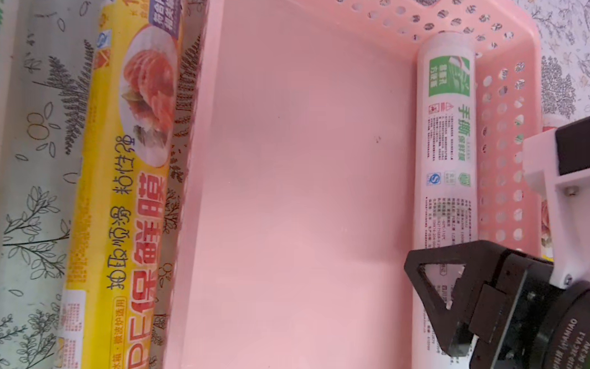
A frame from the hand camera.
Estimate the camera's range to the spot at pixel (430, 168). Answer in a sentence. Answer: In this image, the depth of the spot at pixel (430, 168) is roughly 27.4 cm.
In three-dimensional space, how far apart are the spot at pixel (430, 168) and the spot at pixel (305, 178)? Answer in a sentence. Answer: The spot at pixel (430, 168) and the spot at pixel (305, 178) are 9.6 cm apart.
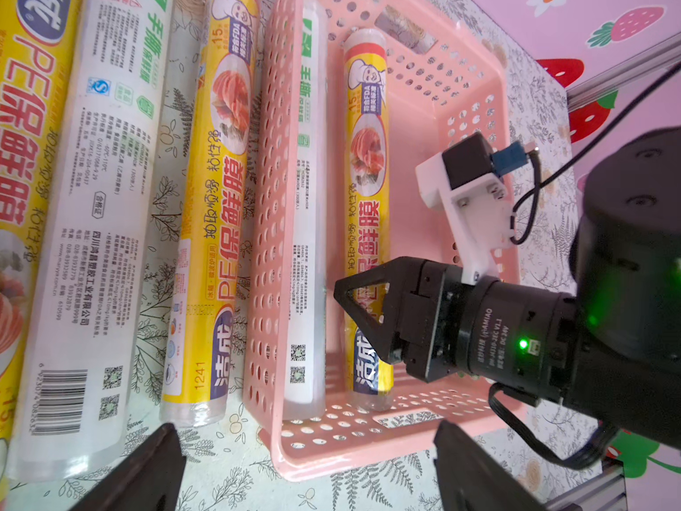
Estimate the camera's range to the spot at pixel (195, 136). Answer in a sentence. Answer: In this image, the depth of the spot at pixel (195, 136) is roughly 19.0 cm.
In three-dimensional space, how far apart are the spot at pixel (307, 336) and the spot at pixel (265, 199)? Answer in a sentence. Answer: The spot at pixel (307, 336) and the spot at pixel (265, 199) are 9.4 cm apart.
